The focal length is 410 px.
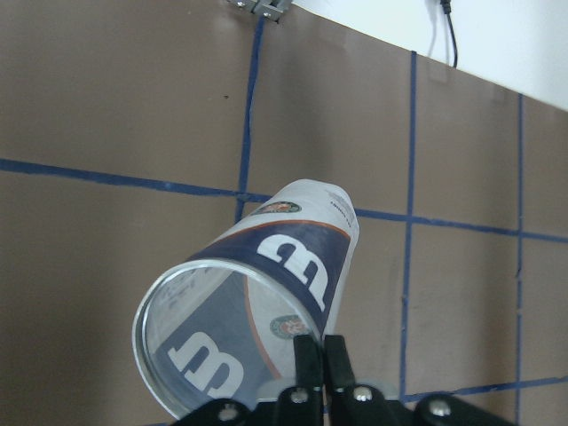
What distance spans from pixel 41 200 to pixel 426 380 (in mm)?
510

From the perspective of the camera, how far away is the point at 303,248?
181 mm

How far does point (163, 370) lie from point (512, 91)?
698mm

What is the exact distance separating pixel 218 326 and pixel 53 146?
10.85 inches

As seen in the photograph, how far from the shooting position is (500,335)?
0.628 metres

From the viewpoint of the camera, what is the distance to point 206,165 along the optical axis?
432 mm

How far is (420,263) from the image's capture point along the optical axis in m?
0.560

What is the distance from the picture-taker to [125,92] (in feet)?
1.311

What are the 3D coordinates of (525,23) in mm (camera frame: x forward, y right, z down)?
(697, 406, -323)

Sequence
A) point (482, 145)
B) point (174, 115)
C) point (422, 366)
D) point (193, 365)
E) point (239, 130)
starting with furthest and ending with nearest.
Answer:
1. point (482, 145)
2. point (422, 366)
3. point (239, 130)
4. point (174, 115)
5. point (193, 365)

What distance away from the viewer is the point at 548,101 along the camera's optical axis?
0.713 metres

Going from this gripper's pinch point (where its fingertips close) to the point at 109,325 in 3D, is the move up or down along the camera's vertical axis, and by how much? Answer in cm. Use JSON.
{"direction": "down", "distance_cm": 4.8}

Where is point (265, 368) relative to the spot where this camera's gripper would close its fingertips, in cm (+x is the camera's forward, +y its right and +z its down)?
(3.2, -2.2, 1.5)

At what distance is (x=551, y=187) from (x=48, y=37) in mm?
757

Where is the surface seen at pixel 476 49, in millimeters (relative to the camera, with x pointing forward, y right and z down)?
(637, 293, -254)

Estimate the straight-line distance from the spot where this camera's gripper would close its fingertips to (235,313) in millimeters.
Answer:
55

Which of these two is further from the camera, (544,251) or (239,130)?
(544,251)

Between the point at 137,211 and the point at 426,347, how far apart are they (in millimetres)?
415

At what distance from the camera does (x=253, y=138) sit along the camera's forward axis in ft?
1.502

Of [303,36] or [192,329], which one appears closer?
[192,329]

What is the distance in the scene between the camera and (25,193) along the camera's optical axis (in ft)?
1.177

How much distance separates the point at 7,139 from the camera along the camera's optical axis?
1.162ft

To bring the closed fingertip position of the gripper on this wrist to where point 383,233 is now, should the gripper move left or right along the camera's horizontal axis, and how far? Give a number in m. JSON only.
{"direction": "right", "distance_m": 0.113}

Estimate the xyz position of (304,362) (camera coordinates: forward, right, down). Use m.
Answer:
(0.136, 0.006, 0.050)

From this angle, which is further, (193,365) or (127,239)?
(127,239)

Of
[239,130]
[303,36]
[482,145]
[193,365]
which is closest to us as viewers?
[193,365]

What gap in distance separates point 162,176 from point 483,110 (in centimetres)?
49.6
